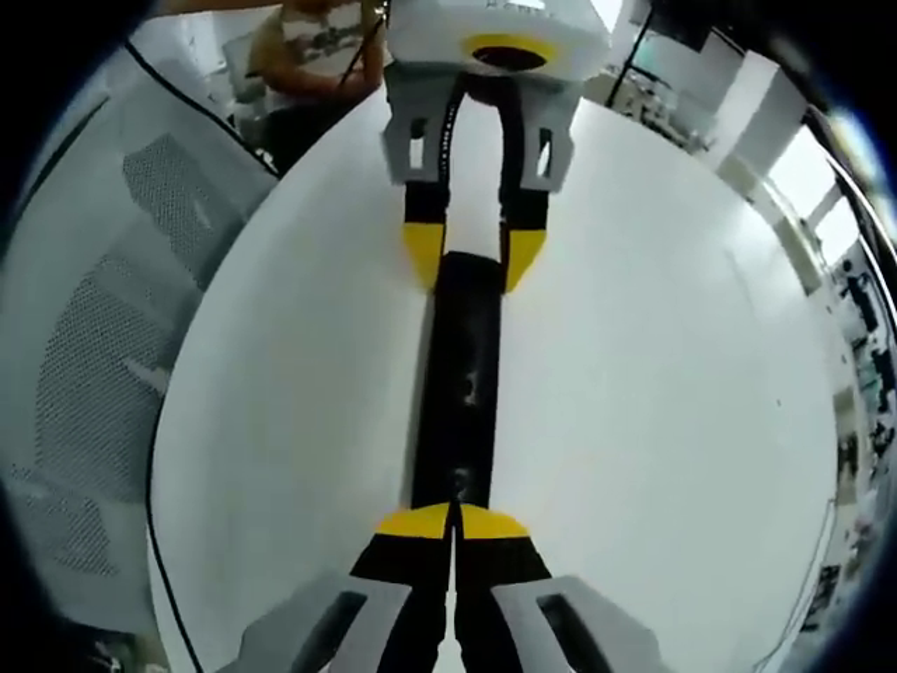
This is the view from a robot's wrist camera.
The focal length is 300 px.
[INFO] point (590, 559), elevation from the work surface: 0.00 m.
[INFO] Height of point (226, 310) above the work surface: 0.00 m.
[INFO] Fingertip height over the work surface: 0.02 m.
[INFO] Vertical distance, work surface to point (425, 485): 0.02 m.
